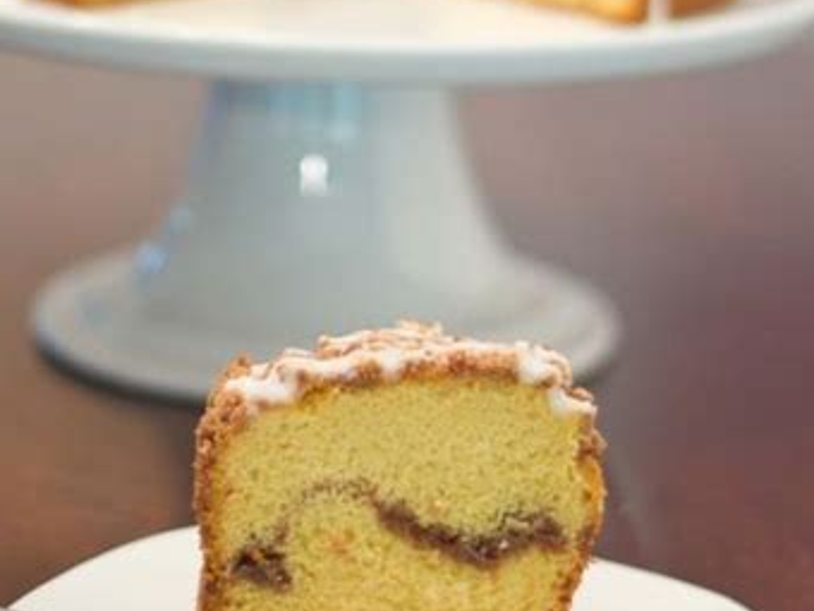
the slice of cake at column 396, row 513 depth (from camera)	0.99 m
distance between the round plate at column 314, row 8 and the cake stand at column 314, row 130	0.05 m
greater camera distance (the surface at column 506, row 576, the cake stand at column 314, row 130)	the cake stand at column 314, row 130
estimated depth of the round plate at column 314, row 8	1.25 m
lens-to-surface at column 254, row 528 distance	0.99 m
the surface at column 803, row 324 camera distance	1.29 m
